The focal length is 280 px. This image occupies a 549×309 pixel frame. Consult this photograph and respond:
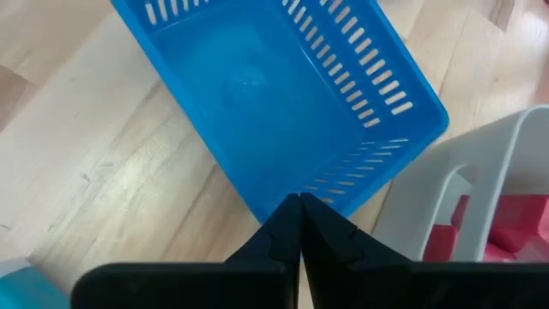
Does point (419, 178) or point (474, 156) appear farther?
point (419, 178)

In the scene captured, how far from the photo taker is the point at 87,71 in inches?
6.01

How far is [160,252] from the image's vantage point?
148 mm

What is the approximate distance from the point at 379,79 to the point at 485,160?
0.218 feet

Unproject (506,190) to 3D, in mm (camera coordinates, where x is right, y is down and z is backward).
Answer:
(162, 23, -194)

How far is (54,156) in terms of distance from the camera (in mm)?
141

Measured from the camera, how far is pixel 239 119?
17.1cm

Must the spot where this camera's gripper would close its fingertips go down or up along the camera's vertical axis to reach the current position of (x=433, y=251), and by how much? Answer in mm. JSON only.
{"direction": "down", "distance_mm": 42}

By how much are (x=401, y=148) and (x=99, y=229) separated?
162mm

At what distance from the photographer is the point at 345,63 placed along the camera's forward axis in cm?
16.9

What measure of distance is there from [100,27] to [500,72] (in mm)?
318

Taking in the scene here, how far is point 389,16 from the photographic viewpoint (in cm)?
22.4

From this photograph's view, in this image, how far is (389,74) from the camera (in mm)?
158

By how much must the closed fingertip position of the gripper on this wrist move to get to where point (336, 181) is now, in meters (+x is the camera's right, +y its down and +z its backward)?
(0.022, -0.006, -0.041)

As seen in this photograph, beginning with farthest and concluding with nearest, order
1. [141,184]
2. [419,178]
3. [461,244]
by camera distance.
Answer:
1. [419,178]
2. [141,184]
3. [461,244]

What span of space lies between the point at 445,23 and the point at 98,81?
0.895ft

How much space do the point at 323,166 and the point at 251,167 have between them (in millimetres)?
47

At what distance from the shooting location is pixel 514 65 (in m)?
0.26

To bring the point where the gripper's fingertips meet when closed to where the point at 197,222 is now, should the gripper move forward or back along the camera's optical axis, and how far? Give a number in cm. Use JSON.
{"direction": "forward", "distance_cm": 4.6}

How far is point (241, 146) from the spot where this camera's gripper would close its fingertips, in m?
0.07

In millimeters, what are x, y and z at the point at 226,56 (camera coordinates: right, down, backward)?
(-32, -63, -174)

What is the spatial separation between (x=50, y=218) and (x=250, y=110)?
0.12 metres

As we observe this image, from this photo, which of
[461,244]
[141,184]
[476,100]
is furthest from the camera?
[476,100]

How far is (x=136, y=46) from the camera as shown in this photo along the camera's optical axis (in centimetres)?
16.2

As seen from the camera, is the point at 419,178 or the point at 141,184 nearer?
the point at 141,184

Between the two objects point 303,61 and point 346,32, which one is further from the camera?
point 303,61

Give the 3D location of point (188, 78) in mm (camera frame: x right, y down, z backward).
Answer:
(-52, -47, -165)
